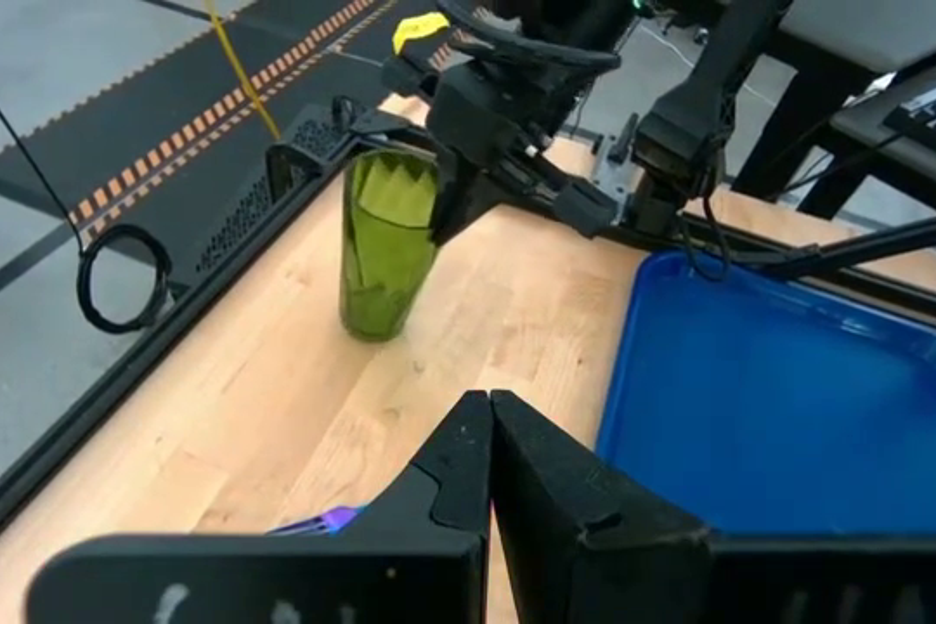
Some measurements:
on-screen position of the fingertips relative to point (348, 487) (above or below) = above
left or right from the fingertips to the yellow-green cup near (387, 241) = left
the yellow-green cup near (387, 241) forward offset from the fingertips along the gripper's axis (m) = 0.310
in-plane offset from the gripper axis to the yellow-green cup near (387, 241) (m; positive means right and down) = (-0.048, 0.034)
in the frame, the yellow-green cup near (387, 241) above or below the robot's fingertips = above
